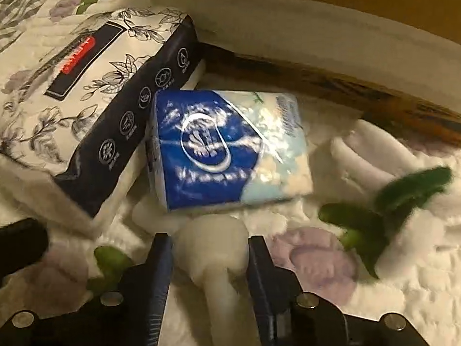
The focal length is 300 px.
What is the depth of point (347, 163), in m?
0.129
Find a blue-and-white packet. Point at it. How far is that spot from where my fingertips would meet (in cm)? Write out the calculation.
Where the fingertips would meet: at (211, 248), depth ≈ 12.9 cm
Blue-and-white packet: at (215, 148), depth ≈ 12.5 cm
Ahead = object depth - fingertip depth = 12.5 - 12.9 = -0.4 cm
Right of the fingertips ≈ 0.2 cm
Down from the fingertips ≈ -4.4 cm
Straight-line distance = √(ahead² + right² + down²) = √((-0.4)² + 0.2² + (-4.4)²) = 4.4 cm
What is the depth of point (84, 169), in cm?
10.9
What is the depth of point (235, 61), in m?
0.164
